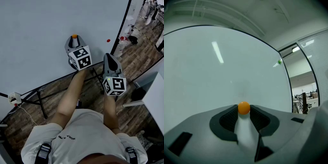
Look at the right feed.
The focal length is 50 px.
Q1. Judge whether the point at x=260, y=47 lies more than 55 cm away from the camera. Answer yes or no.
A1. no

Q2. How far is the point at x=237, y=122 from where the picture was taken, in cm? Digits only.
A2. 10.0

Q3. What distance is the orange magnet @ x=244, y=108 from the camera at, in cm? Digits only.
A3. 10.0

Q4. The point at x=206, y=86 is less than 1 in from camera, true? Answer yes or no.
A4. no

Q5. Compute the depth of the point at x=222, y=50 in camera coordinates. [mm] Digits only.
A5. 130

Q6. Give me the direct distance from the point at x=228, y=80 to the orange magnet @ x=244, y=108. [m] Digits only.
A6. 0.076

